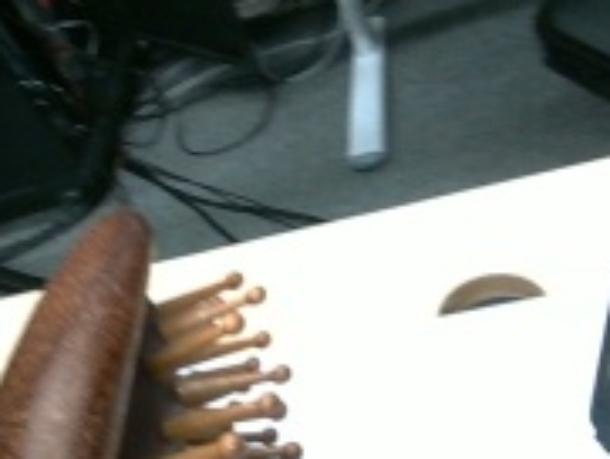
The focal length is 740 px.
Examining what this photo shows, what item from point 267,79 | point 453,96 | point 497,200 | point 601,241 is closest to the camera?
point 601,241

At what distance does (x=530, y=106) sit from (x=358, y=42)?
41.3 cm

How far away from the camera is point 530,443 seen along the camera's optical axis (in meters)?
0.27

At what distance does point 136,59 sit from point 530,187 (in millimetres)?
1750

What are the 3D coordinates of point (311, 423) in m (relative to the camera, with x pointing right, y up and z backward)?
(0.002, -0.080, -0.303)

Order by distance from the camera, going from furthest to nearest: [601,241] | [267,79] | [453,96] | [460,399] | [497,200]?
[267,79]
[453,96]
[497,200]
[601,241]
[460,399]

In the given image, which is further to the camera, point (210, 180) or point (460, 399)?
point (210, 180)

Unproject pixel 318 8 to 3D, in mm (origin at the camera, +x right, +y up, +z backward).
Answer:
(29, 574, -1947)

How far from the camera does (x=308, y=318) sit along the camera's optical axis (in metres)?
0.37

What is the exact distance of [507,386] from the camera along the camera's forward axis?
0.29 metres

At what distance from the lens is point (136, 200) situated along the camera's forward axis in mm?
1646

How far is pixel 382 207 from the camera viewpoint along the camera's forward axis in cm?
134.1

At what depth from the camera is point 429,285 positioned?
36.4 cm

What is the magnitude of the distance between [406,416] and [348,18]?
139.7 centimetres

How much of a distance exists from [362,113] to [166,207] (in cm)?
45.9

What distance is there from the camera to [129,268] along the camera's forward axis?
90 millimetres

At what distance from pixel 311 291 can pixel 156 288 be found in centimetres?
9.9

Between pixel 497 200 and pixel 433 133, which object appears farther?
pixel 433 133

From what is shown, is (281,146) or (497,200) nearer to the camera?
(497,200)

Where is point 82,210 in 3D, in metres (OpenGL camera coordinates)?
(-0.519, 0.044, -1.659)

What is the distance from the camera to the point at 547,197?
1.244ft

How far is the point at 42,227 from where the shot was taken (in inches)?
65.13
